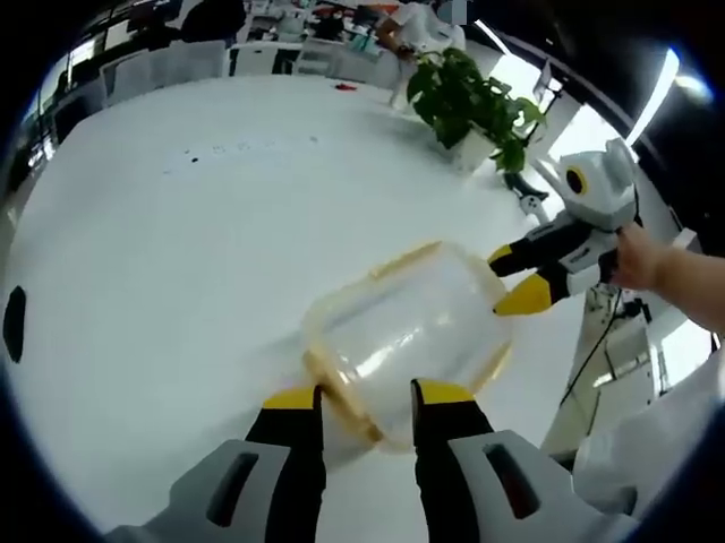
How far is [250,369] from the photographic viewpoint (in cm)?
15.9

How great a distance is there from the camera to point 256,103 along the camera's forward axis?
1.348ft

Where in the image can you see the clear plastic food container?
[406, 330]

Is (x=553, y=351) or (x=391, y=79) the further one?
(x=391, y=79)

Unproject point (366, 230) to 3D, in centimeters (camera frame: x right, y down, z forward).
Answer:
(-0.3, -5.1, 28.7)

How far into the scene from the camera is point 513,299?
16.4cm

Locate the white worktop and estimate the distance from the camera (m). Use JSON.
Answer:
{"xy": [170, 249], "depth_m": 0.179}

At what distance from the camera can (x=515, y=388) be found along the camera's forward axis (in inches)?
9.19

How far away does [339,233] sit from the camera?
0.268 metres

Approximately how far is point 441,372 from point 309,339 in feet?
0.420

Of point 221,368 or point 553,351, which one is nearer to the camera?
point 221,368

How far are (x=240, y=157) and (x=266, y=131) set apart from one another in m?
0.104

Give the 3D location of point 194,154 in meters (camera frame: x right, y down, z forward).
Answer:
(-0.263, -0.178, 0.258)

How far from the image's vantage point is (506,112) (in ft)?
1.250

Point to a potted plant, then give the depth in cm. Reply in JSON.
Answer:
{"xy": [476, 102], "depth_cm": 37.7}

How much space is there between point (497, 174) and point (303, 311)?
781mm

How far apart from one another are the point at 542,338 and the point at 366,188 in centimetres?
36.6

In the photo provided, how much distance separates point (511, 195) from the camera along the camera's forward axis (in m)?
0.616

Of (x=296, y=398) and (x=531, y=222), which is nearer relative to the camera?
(x=296, y=398)

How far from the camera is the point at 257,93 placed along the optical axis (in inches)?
17.83
